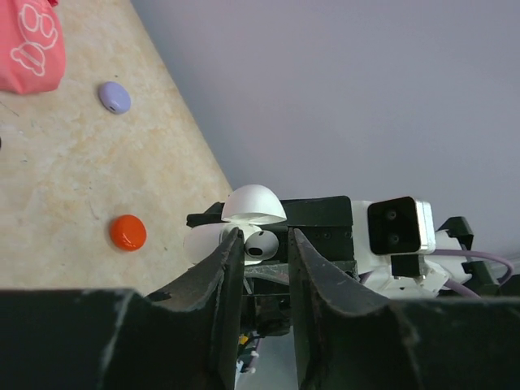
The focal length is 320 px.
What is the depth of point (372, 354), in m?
0.041
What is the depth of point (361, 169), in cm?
69.9
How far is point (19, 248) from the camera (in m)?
0.307
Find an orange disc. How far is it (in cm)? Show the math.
Location: (127, 229)
Endpoints: (115, 220), (141, 246)
Size in the image = sqrt((141 - 115)**2 + (246 - 220)**2) = 37 px
True size ~ 4.8 cm
Depth = focal length * true size / size in the image = 320 * 4.8 / 37 = 41.5 cm
